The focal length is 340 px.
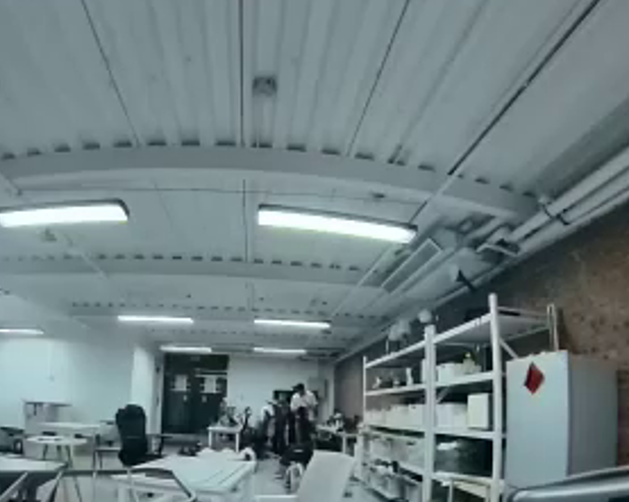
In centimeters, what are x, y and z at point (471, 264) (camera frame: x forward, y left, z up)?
(341.6, -157.4, -7.5)

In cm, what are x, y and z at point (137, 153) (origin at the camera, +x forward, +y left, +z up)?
(236.5, 122.8, 76.2)

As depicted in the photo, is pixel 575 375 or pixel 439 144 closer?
pixel 575 375

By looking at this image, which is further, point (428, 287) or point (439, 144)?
point (428, 287)

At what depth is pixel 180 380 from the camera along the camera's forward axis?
498.6 centimetres

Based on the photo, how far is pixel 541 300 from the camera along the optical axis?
2.73m

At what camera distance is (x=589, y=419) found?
1.60m

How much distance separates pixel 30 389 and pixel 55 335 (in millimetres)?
965

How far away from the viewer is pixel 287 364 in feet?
17.49

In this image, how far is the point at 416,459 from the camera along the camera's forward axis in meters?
2.99

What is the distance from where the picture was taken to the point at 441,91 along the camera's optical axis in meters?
2.06

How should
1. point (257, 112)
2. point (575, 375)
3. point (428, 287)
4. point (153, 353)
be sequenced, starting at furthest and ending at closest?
1. point (153, 353)
2. point (428, 287)
3. point (257, 112)
4. point (575, 375)

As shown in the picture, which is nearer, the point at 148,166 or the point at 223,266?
the point at 148,166

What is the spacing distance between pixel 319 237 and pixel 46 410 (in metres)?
4.71

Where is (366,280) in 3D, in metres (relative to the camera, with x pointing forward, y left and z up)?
(4.425, -0.668, -0.361)

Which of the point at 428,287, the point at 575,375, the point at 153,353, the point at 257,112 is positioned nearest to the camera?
the point at 575,375

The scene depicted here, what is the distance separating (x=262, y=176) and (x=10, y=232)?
10.072 ft

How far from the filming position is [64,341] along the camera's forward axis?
4.36m

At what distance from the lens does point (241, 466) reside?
1741mm

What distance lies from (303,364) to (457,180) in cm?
381.5

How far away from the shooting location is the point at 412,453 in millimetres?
3108

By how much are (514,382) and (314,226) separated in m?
1.83

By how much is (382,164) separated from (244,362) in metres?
3.87
